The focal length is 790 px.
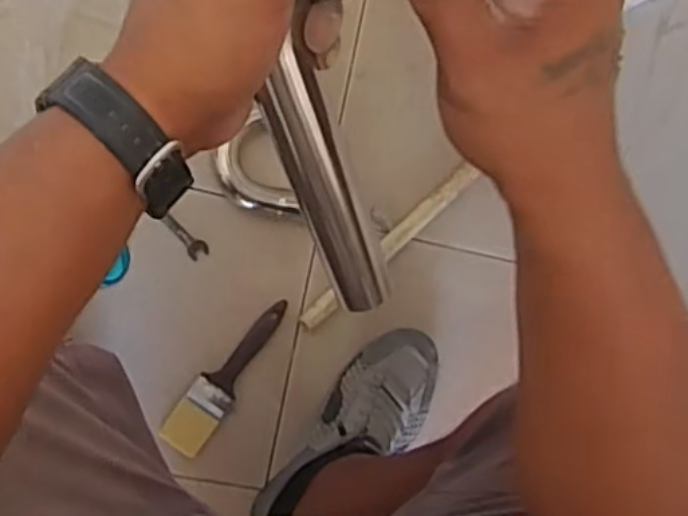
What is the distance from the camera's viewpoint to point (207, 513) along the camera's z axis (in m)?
0.485

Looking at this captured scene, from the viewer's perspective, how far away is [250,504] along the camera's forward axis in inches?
32.11

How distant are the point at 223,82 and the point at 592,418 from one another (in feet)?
0.710

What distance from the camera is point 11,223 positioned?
26.8 cm

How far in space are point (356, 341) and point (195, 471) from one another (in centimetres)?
22.7

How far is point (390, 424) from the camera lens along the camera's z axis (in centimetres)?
82.0

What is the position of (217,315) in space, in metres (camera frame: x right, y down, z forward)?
(-0.137, 0.062, 0.828)

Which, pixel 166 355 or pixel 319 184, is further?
pixel 166 355

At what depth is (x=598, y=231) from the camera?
1.084ft

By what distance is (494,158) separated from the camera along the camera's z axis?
32.6 centimetres

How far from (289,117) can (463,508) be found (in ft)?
1.062

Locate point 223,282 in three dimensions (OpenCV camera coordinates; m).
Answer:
(-0.131, 0.027, 0.832)

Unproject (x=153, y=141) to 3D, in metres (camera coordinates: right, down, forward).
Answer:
(-0.072, -0.043, 0.292)

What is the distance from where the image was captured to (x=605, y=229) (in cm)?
33.0

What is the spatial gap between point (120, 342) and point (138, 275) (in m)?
0.073

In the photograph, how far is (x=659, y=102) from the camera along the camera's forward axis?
87.4cm

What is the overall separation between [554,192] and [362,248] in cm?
11.1

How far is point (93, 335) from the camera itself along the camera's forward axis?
77.8 centimetres

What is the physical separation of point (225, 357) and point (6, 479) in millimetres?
481
